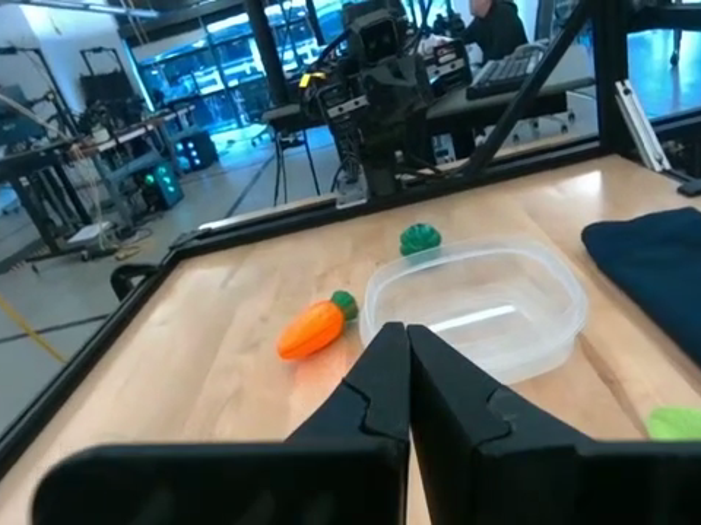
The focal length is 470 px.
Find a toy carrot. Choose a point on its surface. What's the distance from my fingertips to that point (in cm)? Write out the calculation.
Where the fingertips would meet: at (411, 349), depth ≈ 11.0 cm
Toy carrot: at (316, 327), depth ≈ 44.5 cm
Forward = object depth - fingertip depth = 44.5 - 11.0 = 33.5 cm
Right of the fingertips ≈ -5.8 cm
Down from the fingertips ≈ 3.8 cm
Straight-line distance = √(forward² + right² + down²) = √(33.5² + (-5.8)² + 3.8²) = 34.2 cm
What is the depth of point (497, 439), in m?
0.06
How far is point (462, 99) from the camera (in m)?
1.05
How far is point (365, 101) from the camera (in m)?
0.54
